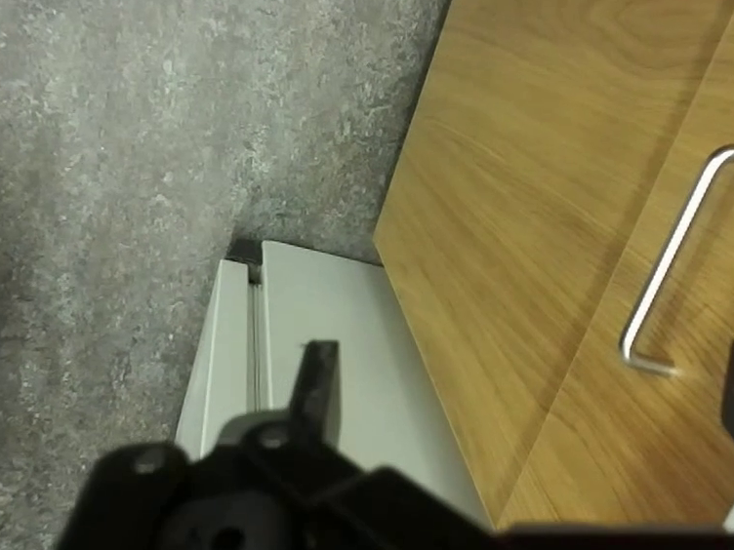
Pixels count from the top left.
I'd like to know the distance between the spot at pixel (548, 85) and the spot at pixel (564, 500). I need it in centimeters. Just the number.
31.3
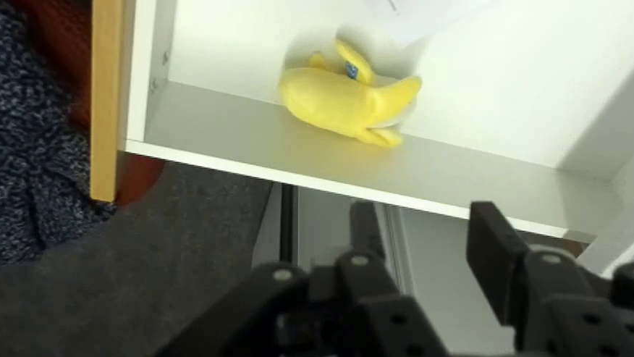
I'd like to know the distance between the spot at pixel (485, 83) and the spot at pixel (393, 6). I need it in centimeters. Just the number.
12.3
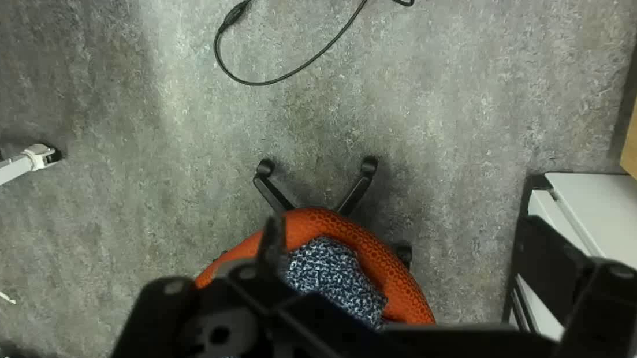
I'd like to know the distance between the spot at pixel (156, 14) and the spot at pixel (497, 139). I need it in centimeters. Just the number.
111.4
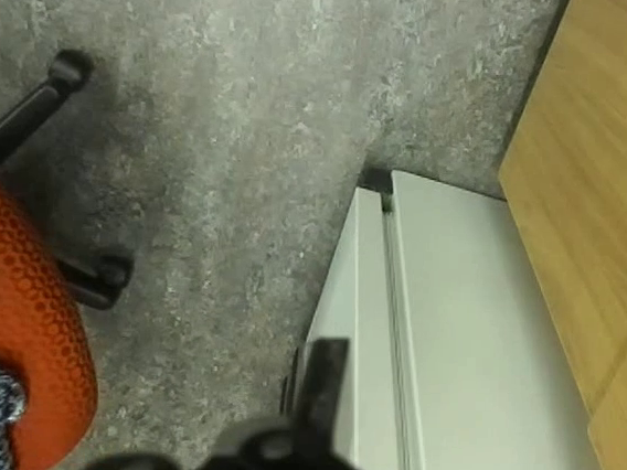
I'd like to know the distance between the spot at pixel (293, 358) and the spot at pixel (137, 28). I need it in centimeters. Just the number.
62.2
